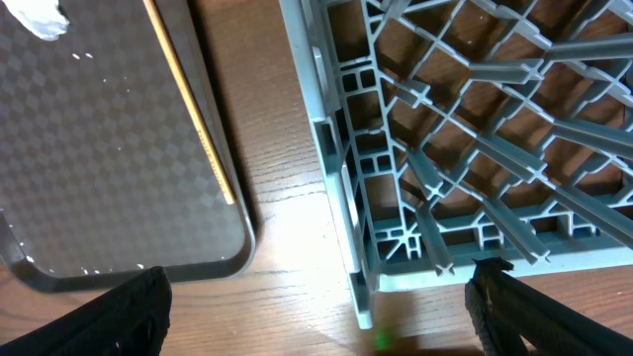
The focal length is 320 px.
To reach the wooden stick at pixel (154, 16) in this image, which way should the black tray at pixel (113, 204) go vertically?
Up
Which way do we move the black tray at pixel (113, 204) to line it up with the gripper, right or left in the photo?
Right
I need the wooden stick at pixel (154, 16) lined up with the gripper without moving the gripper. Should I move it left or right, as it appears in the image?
Right
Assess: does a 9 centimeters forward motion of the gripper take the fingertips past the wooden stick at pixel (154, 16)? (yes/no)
No
